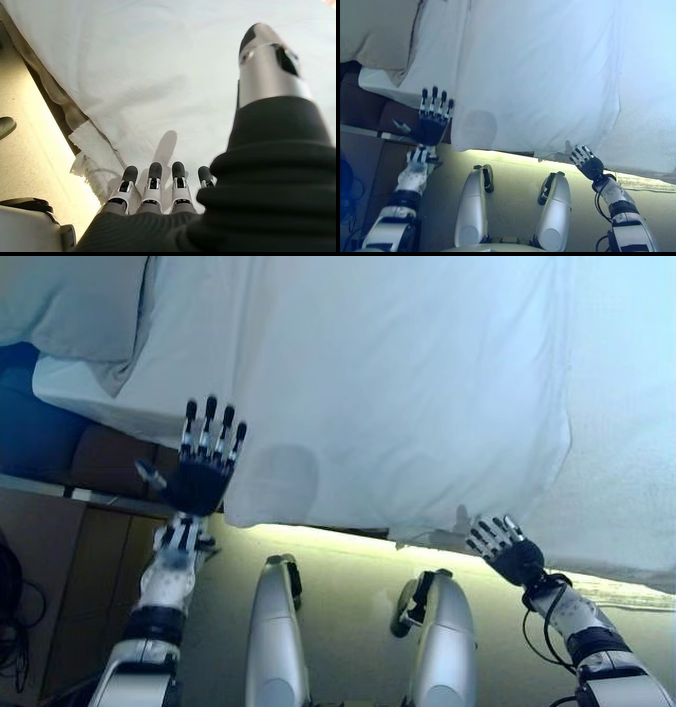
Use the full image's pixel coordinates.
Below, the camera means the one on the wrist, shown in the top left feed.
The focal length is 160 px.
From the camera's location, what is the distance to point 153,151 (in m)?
0.18

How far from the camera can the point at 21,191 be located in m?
0.36

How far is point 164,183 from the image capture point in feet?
0.60

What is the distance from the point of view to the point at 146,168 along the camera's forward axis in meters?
0.19

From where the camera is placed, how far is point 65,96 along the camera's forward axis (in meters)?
0.29

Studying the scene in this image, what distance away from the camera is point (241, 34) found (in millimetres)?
159

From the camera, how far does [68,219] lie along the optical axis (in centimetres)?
35.6
